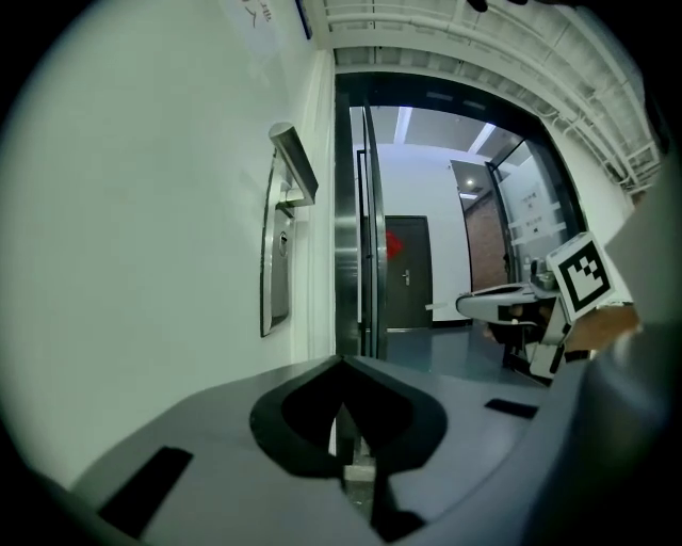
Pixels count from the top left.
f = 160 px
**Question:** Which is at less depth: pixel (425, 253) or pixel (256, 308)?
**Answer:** The nearer one is pixel (256, 308).

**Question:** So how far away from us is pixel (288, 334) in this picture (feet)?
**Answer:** 0.8 ft.

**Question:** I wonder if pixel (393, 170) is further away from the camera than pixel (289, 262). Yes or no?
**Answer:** Yes.

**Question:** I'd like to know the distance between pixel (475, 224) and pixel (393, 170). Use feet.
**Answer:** ~6.9 ft

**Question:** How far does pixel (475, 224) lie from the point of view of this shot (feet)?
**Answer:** It's about 8.9 ft away.

